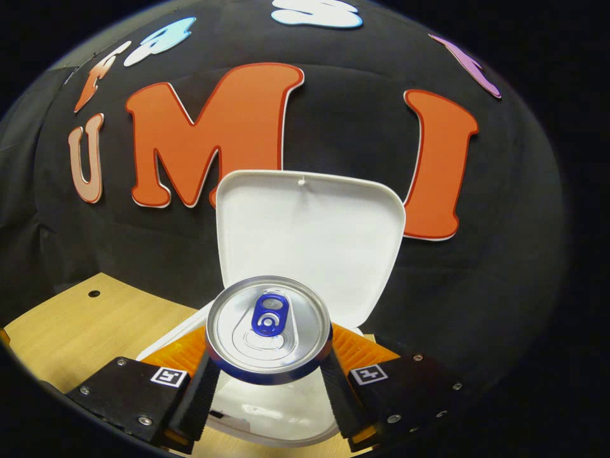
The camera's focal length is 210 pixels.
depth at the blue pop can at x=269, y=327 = 8.8 cm
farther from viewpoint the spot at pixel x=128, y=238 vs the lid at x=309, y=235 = The spot at pixel x=128, y=238
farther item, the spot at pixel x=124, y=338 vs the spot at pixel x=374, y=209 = The spot at pixel x=124, y=338
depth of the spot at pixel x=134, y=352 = 25.6 cm
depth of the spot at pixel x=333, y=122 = 25.1 cm
